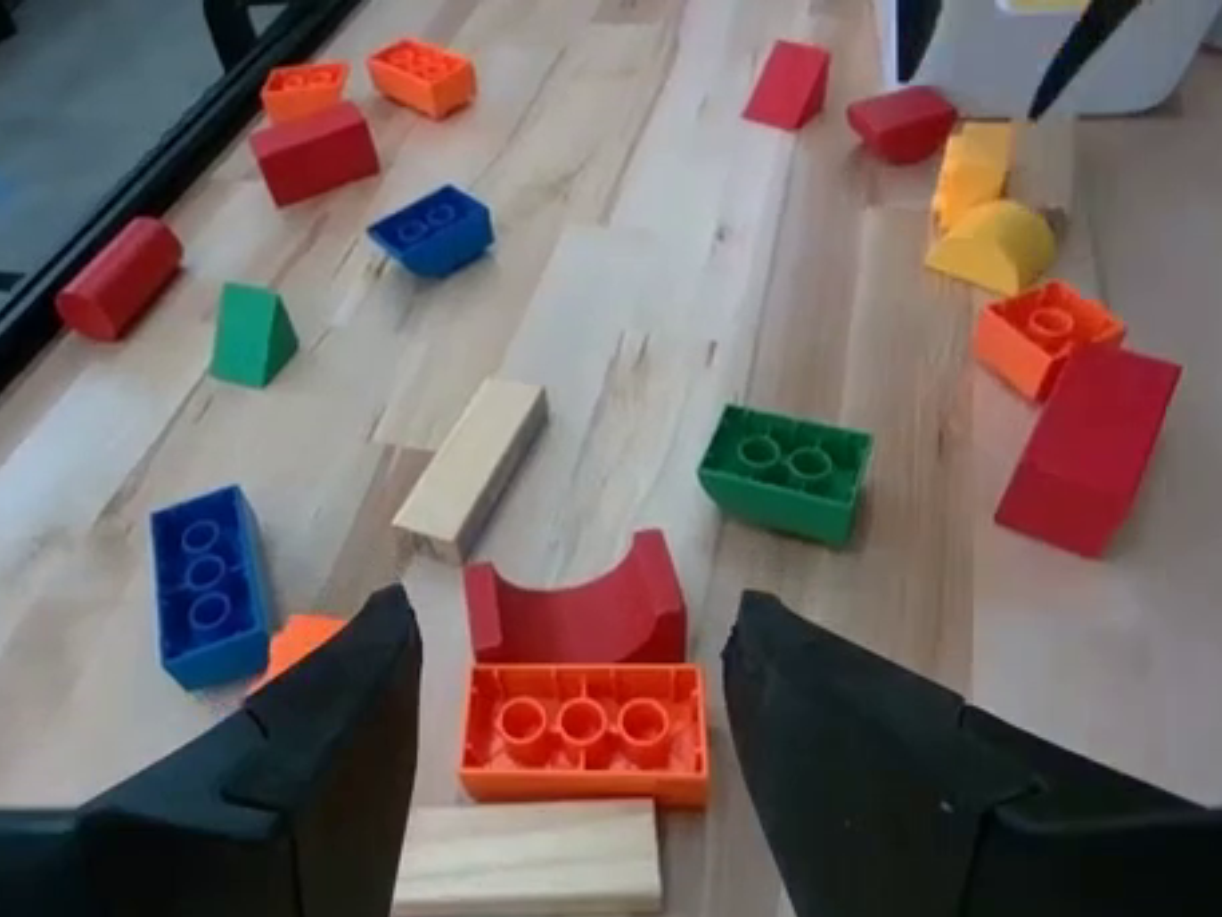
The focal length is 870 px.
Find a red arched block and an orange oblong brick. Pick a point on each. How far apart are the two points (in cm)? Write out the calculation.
Red arched block: at (576, 602), depth ~ 26.7 cm
Orange oblong brick: at (586, 736), depth ~ 23.5 cm
Difference in the image plane ~ 3.2 cm
Depth difference = 26.7 - 23.5 = 3.2 cm
Straight-line distance = sqrt(difference in the image plane**2 + depth difference**2) = sqrt(3.2**2 + 3.2**2) = 4.5 cm
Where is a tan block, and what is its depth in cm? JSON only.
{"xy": [522, 856], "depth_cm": 21.5}
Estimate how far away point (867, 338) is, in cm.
33.2
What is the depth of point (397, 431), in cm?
33.9
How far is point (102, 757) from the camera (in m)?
0.27
